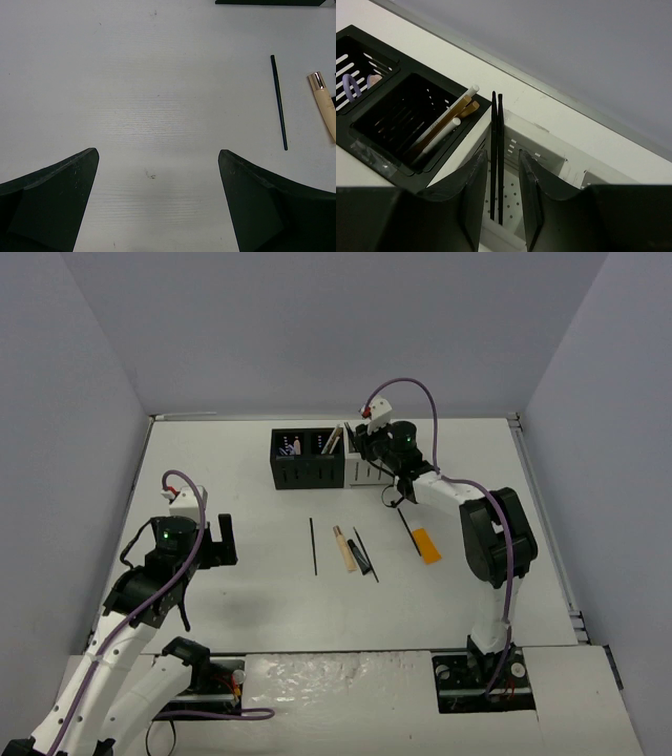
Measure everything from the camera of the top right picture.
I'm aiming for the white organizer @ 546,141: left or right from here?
Easy: right.

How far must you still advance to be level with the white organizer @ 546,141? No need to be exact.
1 in.

